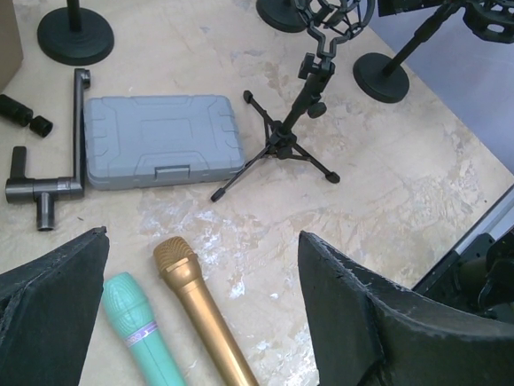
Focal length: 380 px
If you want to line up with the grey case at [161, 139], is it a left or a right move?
Left
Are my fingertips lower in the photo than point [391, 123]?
Yes
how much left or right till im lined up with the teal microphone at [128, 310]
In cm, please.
Left by 8.9 cm
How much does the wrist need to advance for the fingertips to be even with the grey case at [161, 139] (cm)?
27.3 cm
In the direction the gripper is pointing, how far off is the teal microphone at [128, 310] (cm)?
7.5 cm
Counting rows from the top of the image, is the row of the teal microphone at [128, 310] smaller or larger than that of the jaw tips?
Larger
